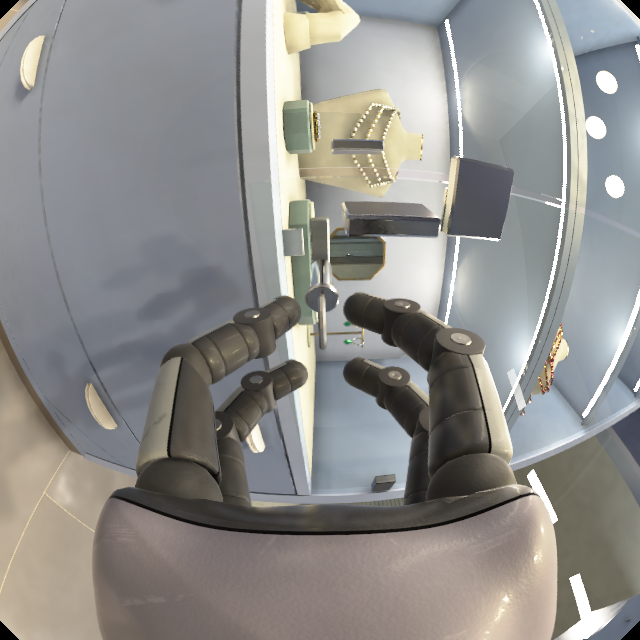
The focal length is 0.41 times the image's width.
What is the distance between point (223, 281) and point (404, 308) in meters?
0.160

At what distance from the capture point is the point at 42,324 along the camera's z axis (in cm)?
23.4

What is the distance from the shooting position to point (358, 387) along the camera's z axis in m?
0.132

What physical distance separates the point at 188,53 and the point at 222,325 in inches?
9.07

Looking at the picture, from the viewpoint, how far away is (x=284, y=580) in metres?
0.019

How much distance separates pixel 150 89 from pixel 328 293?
233mm

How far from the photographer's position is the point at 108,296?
217 mm

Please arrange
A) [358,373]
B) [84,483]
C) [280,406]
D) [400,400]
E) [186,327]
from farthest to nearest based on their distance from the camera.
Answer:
[84,483] → [280,406] → [186,327] → [358,373] → [400,400]

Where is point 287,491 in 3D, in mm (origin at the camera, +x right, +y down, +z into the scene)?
(-54, 287, 377)

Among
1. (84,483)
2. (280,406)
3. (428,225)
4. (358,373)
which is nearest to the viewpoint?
(428,225)

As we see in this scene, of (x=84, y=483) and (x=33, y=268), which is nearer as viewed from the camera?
(x=33, y=268)

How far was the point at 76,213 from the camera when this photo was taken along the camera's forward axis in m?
0.173

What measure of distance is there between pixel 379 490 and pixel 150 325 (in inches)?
16.49

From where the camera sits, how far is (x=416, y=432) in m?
0.096

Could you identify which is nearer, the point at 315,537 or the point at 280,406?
the point at 315,537

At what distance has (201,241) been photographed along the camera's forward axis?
0.195m

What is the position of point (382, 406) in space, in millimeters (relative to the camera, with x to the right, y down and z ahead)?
(31, 43, 124)

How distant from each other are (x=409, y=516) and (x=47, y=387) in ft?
1.978

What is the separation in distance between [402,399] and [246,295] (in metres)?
0.157

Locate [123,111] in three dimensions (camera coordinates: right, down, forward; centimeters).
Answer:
(-17.3, -18.3, 13.4)

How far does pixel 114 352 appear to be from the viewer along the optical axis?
0.250 metres

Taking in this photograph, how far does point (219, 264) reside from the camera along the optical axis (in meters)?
0.204

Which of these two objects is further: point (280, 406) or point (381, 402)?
point (280, 406)
